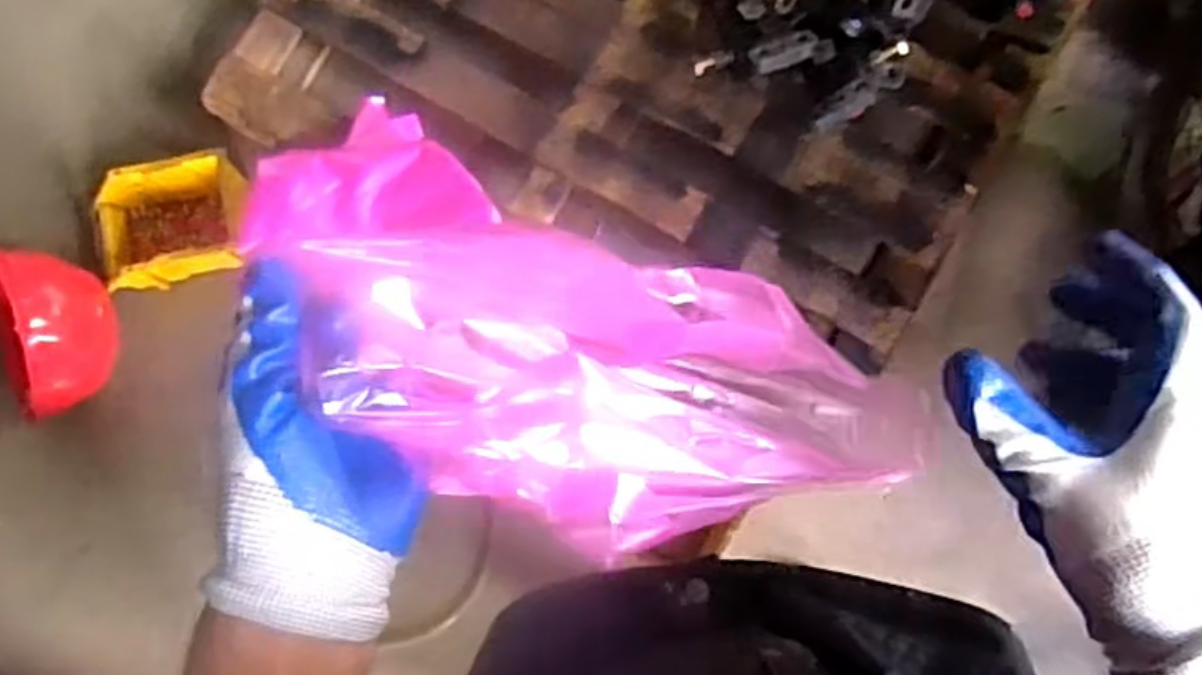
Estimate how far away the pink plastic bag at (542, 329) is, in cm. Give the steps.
Edge pixels: (256, 167), (906, 474)
Actual span: about 31.9 cm
Apparent span = sqrt((906 - 256)^2 + (474 - 167)^2) = 719 px
Focal length: about 1010 px
Distance from the camera = focal length * actual span / apparent span = 1010 * 31.9 / 719 = 44.8 cm
